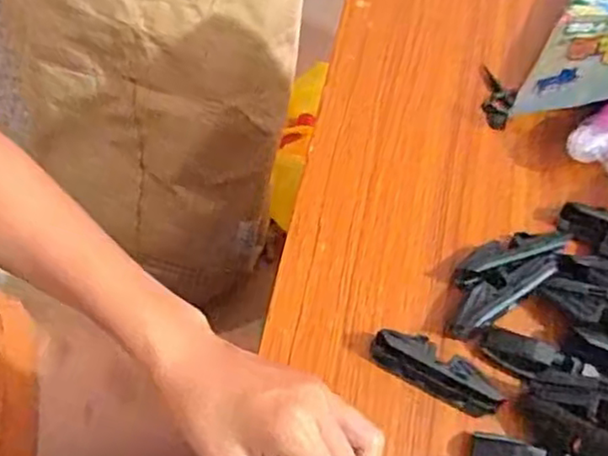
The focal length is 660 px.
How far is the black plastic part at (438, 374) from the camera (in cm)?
35.4
